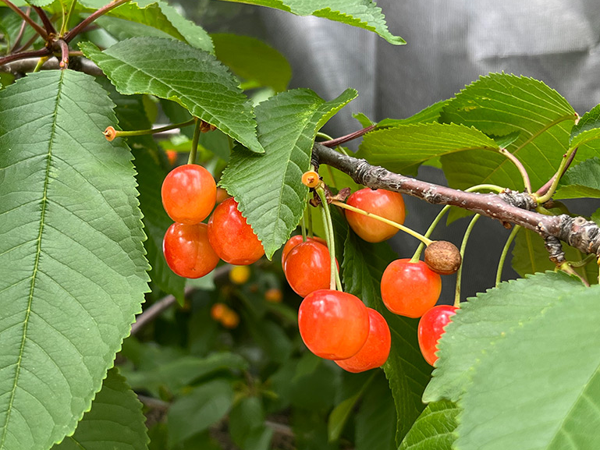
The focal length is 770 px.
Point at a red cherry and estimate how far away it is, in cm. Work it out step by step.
Location: (333, 324)
Edges: (303, 299), (361, 347)
Size in pixels = √((361 - 303)² + (347 - 299)²) = 75 px
Actual size ≈ 2.3 cm
Depth = focal length × actual size / size in pixels = 770 × 2.3 / 75 = 23.6 cm
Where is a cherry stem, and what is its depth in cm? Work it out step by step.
Location: (385, 221)
Edges: (334, 200), (432, 241)
Size in pixels = √((432 - 334)² + (241 - 200)²) = 106 px
Actual size ≈ 3.5 cm
Depth = focal length × actual size / size in pixels = 770 × 3.5 / 106 = 25.4 cm
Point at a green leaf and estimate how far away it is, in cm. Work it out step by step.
Location: (179, 82)
Edges: (80, 44), (253, 119)
Size in pixels = √((253 - 80)² + (119 - 44)²) = 189 px
Actual size ≈ 6.6 cm
Depth = focal length × actual size / size in pixels = 770 × 6.6 / 189 = 26.9 cm
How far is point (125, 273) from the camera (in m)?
0.242
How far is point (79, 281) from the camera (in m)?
0.239
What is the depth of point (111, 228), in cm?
24.7
